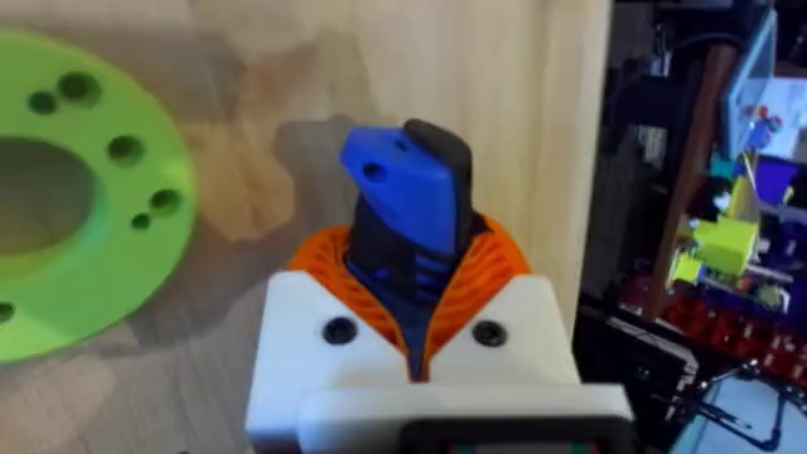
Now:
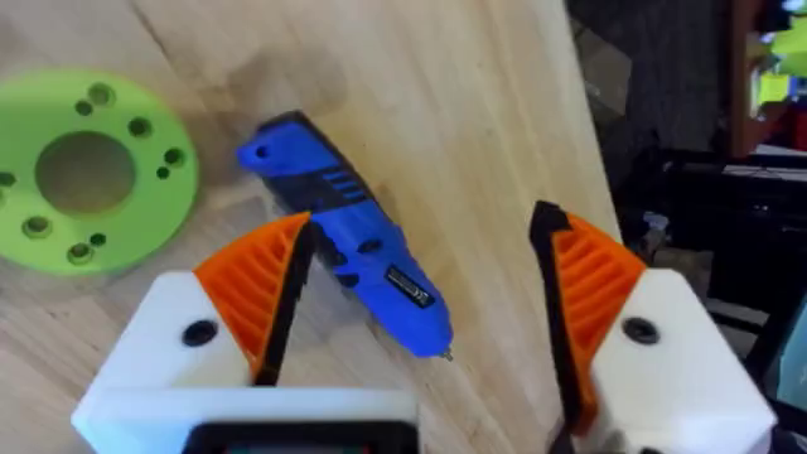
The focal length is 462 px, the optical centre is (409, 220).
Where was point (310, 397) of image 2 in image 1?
on the gripper
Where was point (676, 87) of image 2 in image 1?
[594, 235]
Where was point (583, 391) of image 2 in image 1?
on the gripper
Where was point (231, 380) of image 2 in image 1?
on the gripper
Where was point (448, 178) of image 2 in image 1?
hidden
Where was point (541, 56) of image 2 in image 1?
[569, 160]
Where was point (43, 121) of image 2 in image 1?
out of view
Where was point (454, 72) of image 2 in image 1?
[498, 138]
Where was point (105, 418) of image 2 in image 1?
on the gripper
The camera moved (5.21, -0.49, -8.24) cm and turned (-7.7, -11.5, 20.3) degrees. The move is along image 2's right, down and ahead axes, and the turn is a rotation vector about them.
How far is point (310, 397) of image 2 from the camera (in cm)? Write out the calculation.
In image 1: it moves with the camera, so can't triangulate
Depth ~ 9.5 cm
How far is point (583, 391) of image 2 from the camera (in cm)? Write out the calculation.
In image 1: it moves with the camera, so can't triangulate
Depth ~ 10.6 cm
